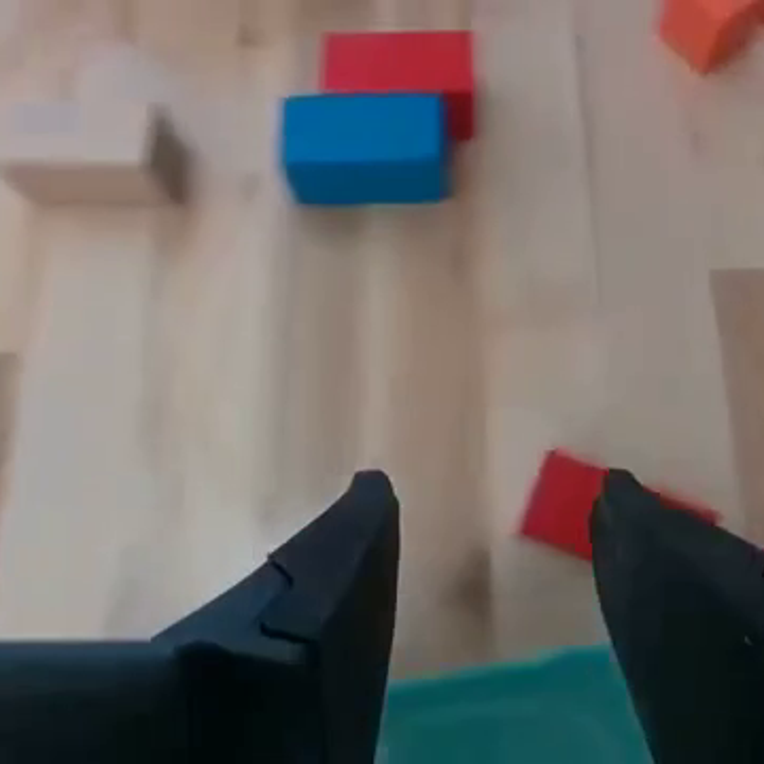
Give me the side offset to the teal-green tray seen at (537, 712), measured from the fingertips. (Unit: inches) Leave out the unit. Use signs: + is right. 1.0
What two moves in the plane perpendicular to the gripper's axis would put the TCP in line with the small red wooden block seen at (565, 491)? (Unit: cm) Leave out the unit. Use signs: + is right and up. 3.4, -5.3
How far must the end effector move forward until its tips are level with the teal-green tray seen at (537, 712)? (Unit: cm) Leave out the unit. 7.4
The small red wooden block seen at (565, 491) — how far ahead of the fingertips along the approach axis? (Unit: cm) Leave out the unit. 10.5
